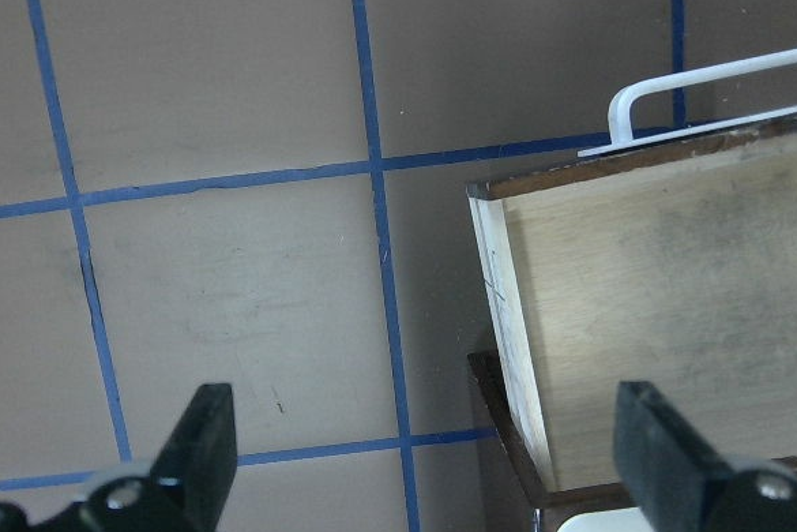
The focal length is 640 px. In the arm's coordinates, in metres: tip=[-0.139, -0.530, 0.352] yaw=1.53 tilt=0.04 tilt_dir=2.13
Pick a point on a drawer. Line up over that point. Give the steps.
Drawer: at (653, 291)
Going straight down, the gripper lands at: (387, 201)
Error right in the image ≈ 0.161 m
Error up in the image ≈ -0.042 m
Image right, in the arm's axes = (cos(yaw), sin(yaw)) = (cos(1.53), sin(1.53)) = (0.041, 0.999)
Image up, in the arm's axes = (-sin(yaw), cos(yaw)) = (-0.999, 0.041)
Move = error right · image right + error up · image up = 0.161 · (0.041, 0.999) + (-0.042) · (-0.999, 0.041) = (0.049, 0.159) m
Target = tip + move = (-0.139, -0.530) + (0.049, 0.159) = (-0.090, -0.371) m
Distance to move = √(0.049² + 0.159²) = 0.166 m
Lined up before moving (within 0.02 m)? 0.166 ≥ 0.02, so no
